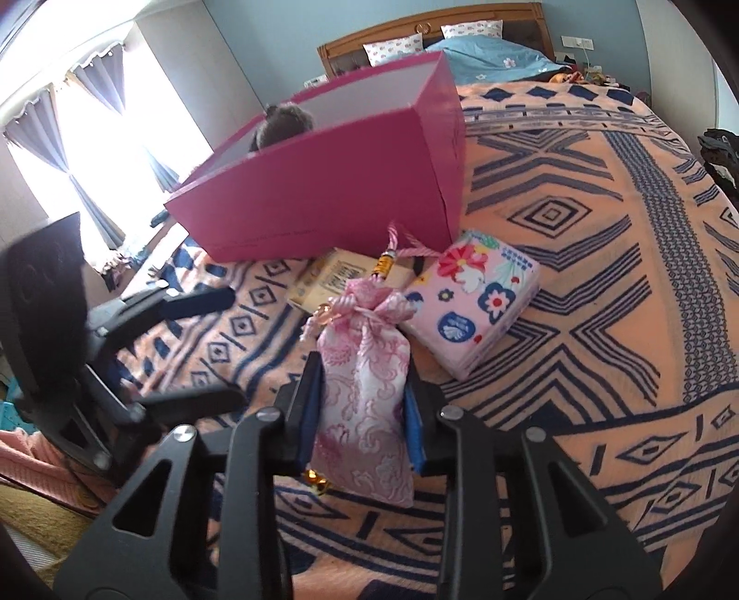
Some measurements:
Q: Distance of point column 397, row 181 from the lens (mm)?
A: 155 millimetres or so.
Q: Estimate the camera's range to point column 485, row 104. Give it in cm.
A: Roughly 33.1 centimetres.
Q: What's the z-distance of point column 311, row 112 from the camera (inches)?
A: It's about 14.2 inches away.
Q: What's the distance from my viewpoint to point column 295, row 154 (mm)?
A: 159 millimetres, roughly.
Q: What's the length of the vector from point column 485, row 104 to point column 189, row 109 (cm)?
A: ~270.4 centimetres
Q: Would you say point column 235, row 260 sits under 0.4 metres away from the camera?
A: yes
